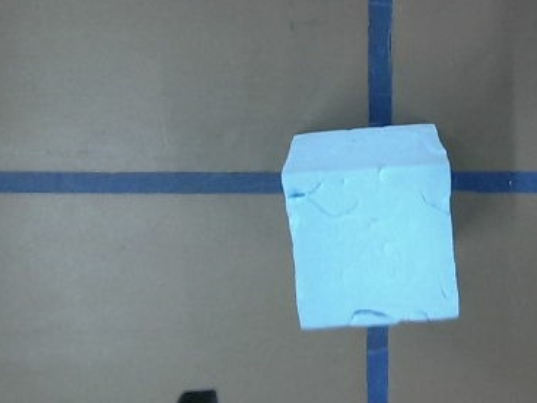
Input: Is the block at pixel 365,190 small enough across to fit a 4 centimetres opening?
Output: nope
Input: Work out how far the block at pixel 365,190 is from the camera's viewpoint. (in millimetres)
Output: approximately 237 millimetres
